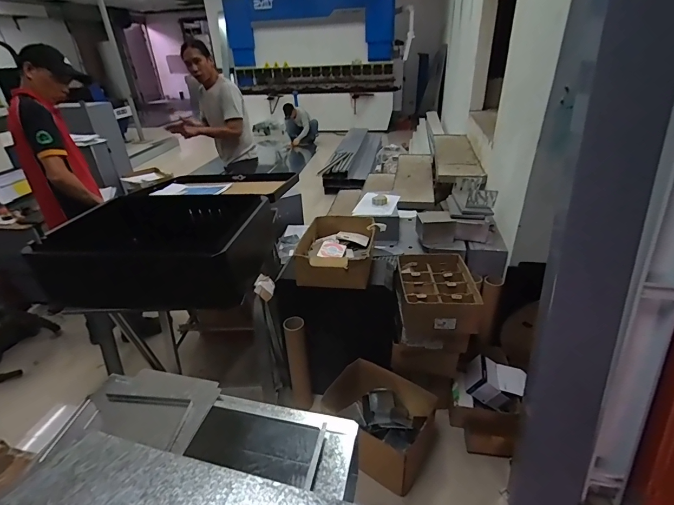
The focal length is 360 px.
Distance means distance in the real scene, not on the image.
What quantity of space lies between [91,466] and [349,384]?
41.52 inches

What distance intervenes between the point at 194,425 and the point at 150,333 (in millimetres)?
1317

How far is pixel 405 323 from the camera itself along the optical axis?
1.457 metres

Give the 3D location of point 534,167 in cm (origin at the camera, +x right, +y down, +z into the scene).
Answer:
(77.3, -33.2, 139.8)

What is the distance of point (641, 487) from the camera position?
4.275ft

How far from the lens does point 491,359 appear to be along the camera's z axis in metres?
1.808

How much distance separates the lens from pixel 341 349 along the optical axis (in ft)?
5.271

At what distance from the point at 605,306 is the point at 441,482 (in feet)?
3.096

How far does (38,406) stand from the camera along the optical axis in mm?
2015

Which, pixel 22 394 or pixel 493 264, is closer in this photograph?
pixel 493 264

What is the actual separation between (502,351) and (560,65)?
1.284 m

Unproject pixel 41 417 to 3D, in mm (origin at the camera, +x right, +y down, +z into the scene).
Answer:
(-1649, 923, 1984)

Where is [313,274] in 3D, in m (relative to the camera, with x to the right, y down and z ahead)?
(-0.095, 0.090, 1.416)

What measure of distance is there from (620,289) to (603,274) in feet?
0.273

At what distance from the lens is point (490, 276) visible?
172.0cm

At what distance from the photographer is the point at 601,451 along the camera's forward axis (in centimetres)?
133.8

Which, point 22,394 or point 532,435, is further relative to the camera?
point 22,394

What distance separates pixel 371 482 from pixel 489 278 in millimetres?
1037

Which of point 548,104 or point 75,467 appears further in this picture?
point 548,104

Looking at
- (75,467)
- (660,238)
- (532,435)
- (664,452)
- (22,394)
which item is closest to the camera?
(75,467)

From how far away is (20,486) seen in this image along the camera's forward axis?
60.4 cm

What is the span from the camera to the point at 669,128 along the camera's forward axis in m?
1.018

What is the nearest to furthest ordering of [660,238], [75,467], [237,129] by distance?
[75,467] < [660,238] < [237,129]
